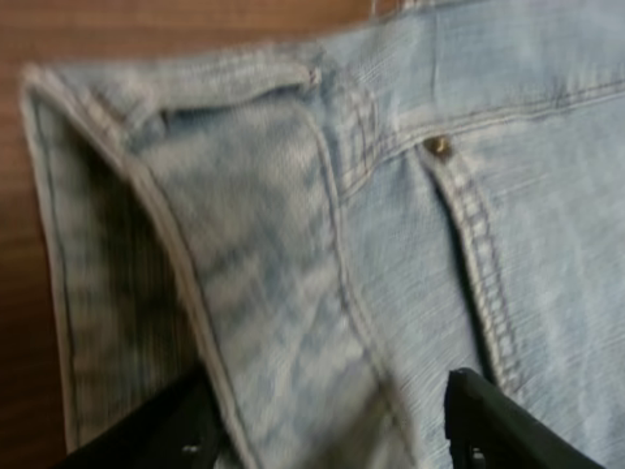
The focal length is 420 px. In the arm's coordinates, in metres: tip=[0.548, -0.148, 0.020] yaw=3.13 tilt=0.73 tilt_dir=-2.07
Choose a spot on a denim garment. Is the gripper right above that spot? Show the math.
Denim garment: pixel (602, 287)
Spot straight below the gripper: (296, 369)
Error right in the image ≈ 0.138 m
Error up in the image ≈ 0.028 m
Image right, in the arm's axes = (cos(yaw), sin(yaw)) = (cos(3.13), sin(3.13)) = (-1.000, 0.012)
Image up, in the arm's axes = (-sin(yaw), cos(yaw)) = (-0.012, -1.000)
Move = error right × image right + error up × image up = 0.138 × (-1.000, 0.012) + 0.028 × (-0.012, -1.000) = (-0.138, -0.026) m
New position = tip + move = (0.548, -0.148) + (-0.138, -0.026) = (0.410, -0.174) m
Distance to move = √((-0.138)² + (-0.026)²) = 0.140 m
Lined up (within 0.02 m)? 0.140 ≥ 0.02, so no
